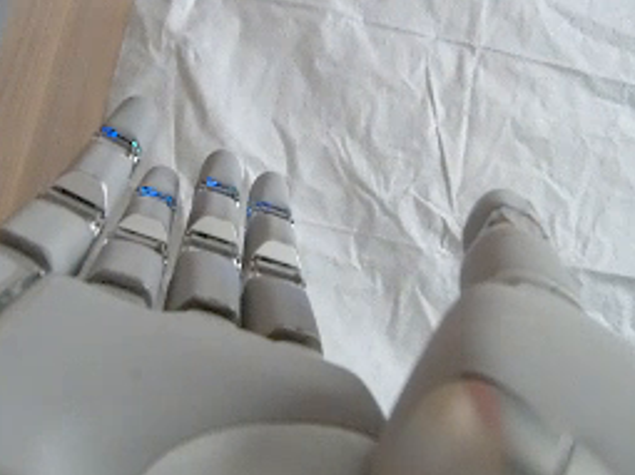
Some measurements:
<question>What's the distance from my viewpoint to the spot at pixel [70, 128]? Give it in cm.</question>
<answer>41.9 centimetres</answer>
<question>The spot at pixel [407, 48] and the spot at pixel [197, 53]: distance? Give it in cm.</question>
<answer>21.9 centimetres</answer>
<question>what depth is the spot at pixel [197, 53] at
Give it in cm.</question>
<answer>52.7 centimetres</answer>
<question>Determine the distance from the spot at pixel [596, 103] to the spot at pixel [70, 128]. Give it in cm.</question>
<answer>54.2 centimetres</answer>
